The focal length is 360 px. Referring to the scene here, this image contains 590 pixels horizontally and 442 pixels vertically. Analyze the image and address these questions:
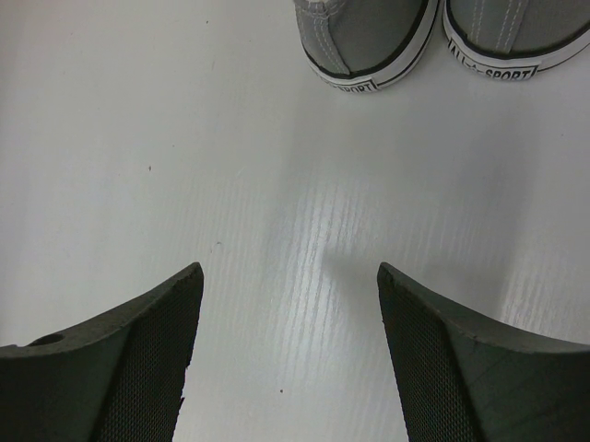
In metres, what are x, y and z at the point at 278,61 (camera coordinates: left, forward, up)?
(0.009, 0.219, 0.098)

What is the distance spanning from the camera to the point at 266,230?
218 millimetres

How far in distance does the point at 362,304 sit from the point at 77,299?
0.24 meters

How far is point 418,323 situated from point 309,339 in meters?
0.11

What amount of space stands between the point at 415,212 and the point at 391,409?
10.1 cm

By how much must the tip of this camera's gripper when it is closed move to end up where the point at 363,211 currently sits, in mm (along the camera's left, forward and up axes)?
(-40, 44, 26)

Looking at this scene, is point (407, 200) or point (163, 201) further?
point (163, 201)

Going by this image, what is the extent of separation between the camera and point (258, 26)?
227 millimetres

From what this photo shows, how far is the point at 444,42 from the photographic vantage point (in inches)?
7.01

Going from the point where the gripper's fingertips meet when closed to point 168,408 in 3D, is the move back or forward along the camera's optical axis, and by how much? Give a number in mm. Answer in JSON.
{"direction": "back", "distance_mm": 42}

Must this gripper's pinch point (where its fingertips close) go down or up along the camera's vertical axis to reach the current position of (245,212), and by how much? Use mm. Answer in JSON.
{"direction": "up", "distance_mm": 27}

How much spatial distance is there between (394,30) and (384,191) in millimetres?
75

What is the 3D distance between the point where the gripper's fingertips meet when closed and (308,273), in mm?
58

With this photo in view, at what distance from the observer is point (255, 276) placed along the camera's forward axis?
0.723ft

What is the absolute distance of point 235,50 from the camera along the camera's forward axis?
23.4cm

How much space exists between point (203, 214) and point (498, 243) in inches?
6.79

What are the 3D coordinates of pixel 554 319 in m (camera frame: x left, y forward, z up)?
(-0.113, 0.154, -0.043)

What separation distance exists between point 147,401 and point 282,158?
153 millimetres

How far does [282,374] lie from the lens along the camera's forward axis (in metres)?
0.21

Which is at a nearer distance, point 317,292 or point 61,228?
point 317,292

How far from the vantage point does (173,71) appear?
25.7 cm

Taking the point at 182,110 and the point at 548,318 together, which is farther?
the point at 182,110

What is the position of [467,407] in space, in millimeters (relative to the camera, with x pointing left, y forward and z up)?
(-36, 73, -38)

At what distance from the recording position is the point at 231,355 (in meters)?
0.23

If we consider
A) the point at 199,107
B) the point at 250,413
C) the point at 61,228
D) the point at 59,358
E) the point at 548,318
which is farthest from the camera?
the point at 61,228

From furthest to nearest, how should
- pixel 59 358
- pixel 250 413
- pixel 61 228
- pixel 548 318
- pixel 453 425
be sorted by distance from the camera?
1. pixel 61 228
2. pixel 250 413
3. pixel 548 318
4. pixel 453 425
5. pixel 59 358

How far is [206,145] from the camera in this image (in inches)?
9.50
